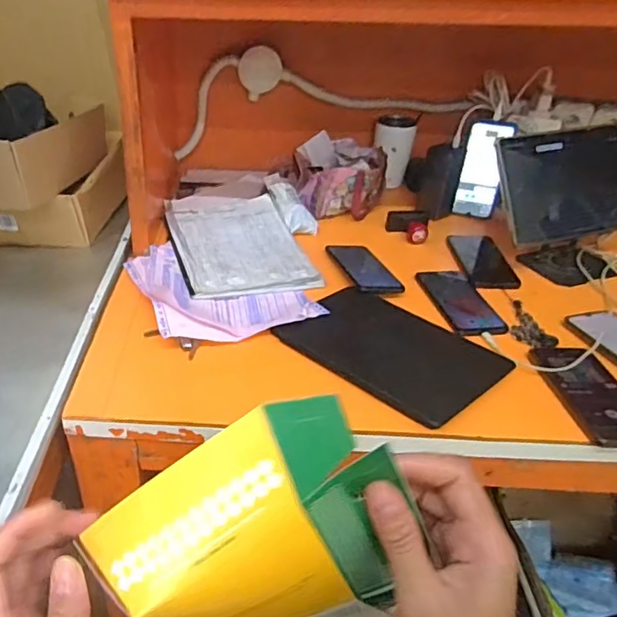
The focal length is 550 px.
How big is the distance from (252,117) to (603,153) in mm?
639

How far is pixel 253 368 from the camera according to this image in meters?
0.68

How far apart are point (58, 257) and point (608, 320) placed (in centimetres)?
85.2

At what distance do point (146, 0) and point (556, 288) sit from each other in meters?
0.71

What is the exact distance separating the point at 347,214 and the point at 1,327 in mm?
654

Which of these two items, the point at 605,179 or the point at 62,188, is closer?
the point at 62,188

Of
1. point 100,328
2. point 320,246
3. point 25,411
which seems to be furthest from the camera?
point 320,246

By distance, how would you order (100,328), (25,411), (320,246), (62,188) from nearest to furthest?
1. (25,411)
2. (100,328)
3. (62,188)
4. (320,246)

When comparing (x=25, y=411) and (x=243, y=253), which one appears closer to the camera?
(x=25, y=411)

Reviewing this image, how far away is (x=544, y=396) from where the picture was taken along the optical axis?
693 millimetres

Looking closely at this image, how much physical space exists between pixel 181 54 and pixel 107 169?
0.984 feet

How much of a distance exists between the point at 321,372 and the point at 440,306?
0.27m

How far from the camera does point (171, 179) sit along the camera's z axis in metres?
1.20

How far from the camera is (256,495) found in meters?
0.24

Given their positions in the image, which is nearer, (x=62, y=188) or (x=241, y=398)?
(x=241, y=398)

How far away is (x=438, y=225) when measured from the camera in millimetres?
1155

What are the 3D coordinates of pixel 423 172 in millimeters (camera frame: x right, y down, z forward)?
(205, -253, 1130)

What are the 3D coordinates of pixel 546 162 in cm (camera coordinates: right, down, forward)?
(39.5, -24.3, 105.6)

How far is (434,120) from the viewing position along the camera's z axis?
1.22 metres

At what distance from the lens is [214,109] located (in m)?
1.17

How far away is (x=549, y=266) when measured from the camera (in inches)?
39.71

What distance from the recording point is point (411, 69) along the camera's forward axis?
1.29 metres

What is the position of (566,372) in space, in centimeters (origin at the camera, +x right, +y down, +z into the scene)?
(30.1, 8.2, 71.9)
